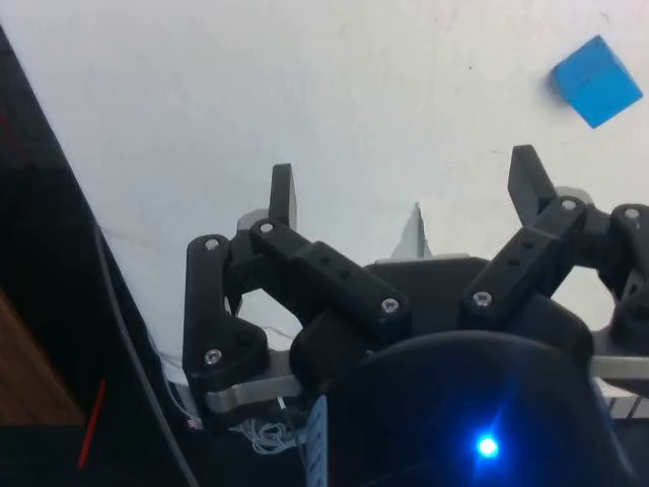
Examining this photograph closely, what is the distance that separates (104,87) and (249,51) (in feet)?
0.488

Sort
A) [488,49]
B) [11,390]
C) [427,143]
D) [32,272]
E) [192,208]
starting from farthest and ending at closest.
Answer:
[32,272]
[11,390]
[192,208]
[427,143]
[488,49]

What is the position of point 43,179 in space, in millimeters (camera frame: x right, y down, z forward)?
(-649, -173, 1425)

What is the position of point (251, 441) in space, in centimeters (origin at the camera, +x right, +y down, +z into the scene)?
(-12.9, 32.6, 107.6)

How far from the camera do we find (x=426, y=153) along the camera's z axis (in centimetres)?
64.8

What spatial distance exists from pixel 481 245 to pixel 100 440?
31.41 inches

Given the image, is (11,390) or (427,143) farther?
(11,390)

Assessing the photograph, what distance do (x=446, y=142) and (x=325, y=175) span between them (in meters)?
0.133

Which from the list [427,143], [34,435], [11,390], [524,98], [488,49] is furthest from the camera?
[34,435]

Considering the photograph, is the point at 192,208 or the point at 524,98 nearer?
the point at 524,98

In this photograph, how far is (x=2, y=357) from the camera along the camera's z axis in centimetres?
98.7

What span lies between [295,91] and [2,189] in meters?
1.073

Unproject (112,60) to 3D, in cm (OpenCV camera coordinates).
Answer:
(-19.9, -18.1, 57.9)

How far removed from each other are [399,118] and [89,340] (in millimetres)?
866

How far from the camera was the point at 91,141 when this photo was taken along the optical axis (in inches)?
25.41

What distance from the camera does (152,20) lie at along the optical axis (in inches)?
21.66

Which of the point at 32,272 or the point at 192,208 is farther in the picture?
the point at 32,272

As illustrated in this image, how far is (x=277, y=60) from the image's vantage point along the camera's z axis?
575 millimetres

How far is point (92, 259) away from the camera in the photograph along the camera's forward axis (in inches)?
51.93

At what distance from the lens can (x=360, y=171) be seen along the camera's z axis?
2.188ft

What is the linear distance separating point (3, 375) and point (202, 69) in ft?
2.329

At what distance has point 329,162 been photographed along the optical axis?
0.659 meters

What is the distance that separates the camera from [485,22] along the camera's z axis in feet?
1.791
